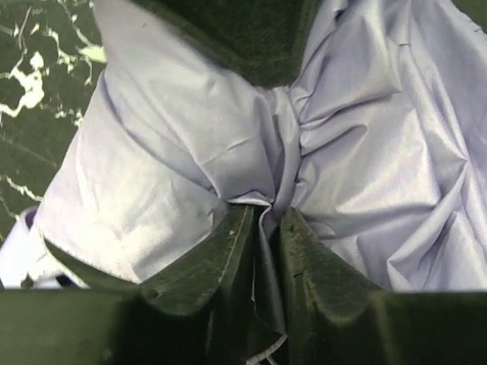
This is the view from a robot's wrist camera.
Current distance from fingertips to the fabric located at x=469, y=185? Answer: Approximately 6.4 centimetres.
